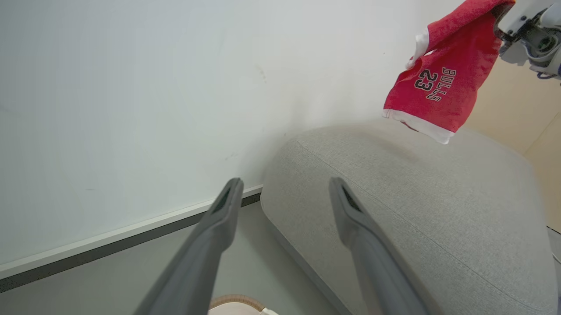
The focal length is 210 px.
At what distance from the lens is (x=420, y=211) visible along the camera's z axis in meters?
0.35

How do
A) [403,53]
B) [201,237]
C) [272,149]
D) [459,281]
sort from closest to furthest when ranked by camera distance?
[201,237] < [459,281] < [272,149] < [403,53]

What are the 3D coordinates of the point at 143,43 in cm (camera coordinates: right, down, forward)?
(-22.2, -19.8, 33.4)

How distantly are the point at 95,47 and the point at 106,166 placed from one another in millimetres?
208

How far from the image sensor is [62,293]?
1.314 ft

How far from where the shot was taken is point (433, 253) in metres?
0.31

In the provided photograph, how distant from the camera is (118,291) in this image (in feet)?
1.43

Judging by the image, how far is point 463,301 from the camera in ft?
0.92

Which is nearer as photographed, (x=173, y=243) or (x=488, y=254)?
(x=488, y=254)

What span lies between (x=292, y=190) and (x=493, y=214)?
0.37m

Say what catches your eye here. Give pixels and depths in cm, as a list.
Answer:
- red jersey (433, 87): 40.0 cm

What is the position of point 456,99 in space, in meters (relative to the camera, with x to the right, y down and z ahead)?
(0.323, -0.123, 0.382)

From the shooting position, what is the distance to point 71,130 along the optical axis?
1.087ft

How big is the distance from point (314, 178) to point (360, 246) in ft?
1.22

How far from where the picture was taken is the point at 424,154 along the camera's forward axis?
0.49 m

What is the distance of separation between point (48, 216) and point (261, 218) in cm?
50.2

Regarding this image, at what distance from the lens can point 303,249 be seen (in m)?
0.49

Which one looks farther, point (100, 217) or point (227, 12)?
point (100, 217)
